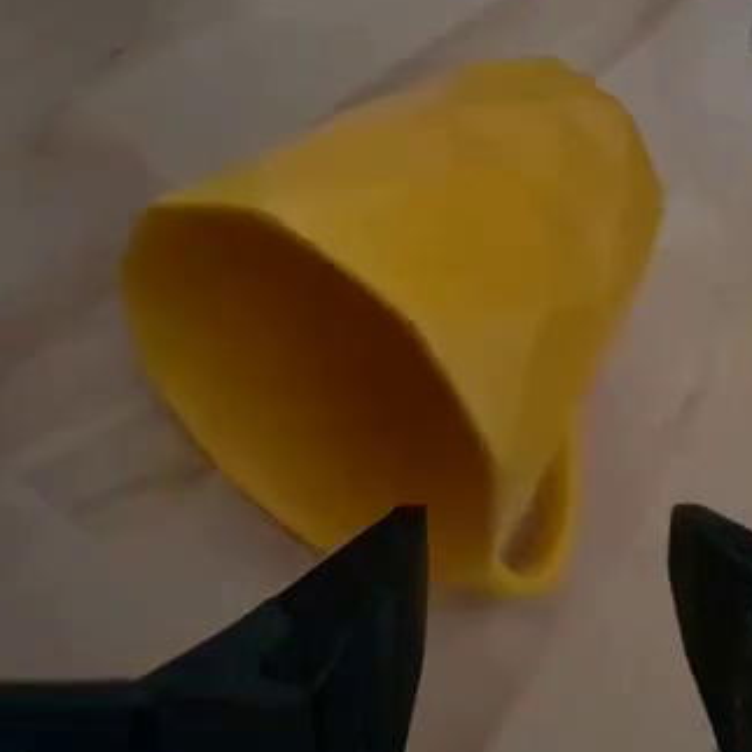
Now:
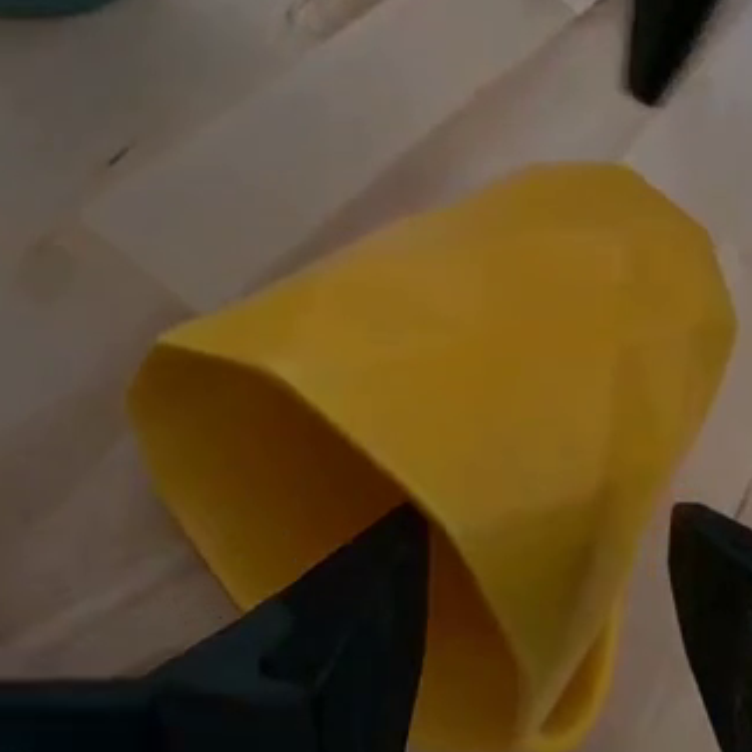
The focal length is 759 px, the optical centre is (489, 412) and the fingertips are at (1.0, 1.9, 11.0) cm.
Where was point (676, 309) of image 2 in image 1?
[609, 181]
